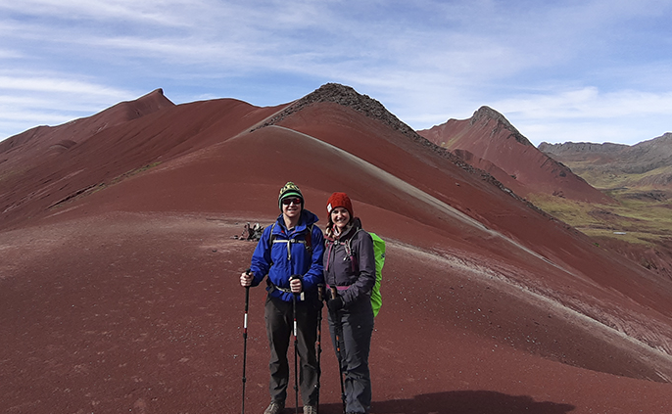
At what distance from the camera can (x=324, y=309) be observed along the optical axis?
21.0 feet

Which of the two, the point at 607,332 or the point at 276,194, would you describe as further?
the point at 276,194

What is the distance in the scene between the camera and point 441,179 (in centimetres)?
3729

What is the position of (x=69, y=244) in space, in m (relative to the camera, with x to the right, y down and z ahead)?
(-6.08, 0.84, 10.65)

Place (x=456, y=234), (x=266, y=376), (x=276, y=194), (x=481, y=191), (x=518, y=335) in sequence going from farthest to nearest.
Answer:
(x=481, y=191) → (x=456, y=234) → (x=276, y=194) → (x=518, y=335) → (x=266, y=376)

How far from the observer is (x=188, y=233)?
11889mm

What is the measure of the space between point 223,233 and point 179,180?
7.60 meters

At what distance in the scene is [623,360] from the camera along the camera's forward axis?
10084 millimetres

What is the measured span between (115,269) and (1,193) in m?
45.0

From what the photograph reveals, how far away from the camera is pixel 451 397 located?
18.1 ft

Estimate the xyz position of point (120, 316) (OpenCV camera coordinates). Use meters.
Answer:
(-3.21, 1.62, 7.03)

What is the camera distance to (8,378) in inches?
206

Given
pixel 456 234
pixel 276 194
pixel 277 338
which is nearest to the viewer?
pixel 277 338

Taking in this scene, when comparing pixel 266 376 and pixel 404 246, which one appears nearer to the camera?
pixel 266 376

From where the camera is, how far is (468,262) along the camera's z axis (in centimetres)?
1429

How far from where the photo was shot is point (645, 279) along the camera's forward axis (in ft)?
97.9

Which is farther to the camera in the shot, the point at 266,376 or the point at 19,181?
the point at 19,181

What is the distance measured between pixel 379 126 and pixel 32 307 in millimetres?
42086

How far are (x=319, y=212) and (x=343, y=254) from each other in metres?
11.0

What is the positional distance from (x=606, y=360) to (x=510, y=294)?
8.22ft

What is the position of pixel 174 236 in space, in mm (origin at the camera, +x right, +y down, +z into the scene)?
(-3925, 706, 11504)

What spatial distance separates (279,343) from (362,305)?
0.84m

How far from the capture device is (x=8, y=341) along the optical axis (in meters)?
6.10
